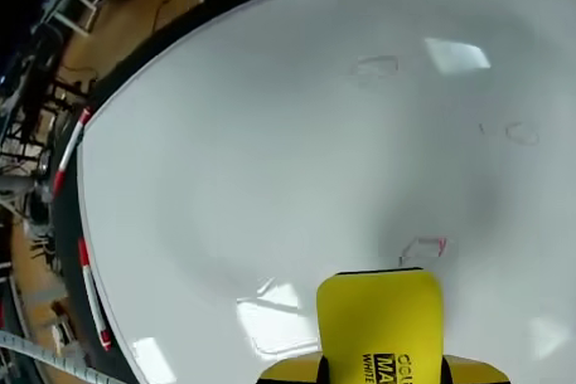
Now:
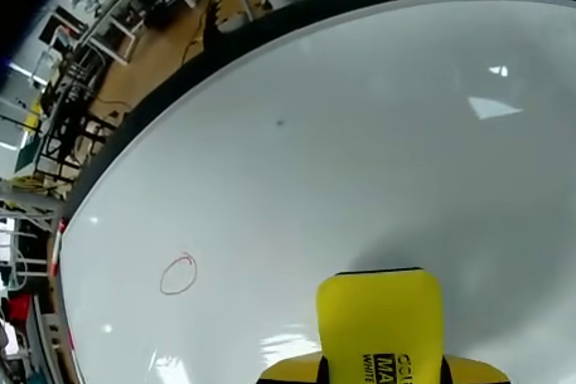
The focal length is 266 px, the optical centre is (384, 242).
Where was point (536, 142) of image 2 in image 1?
[562, 49]
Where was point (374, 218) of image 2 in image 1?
[511, 58]
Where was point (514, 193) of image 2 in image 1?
[559, 65]
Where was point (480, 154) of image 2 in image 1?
[543, 47]
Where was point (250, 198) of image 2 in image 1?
[440, 34]
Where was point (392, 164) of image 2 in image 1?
[511, 40]
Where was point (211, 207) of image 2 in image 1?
[407, 33]
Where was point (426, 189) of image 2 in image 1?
[527, 53]
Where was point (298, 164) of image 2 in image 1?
[466, 27]
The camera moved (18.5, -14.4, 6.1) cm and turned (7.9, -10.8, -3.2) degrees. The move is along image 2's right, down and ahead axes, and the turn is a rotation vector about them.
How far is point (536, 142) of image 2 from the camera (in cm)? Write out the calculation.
Match in image 1: (562, 49)
Lens distortion: too large to triangulate
Depth by eye: about 13.5 cm
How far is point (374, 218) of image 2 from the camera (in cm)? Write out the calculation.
Match in image 1: (511, 58)
Lens distortion: too large to triangulate
Depth by eye: about 13.9 cm
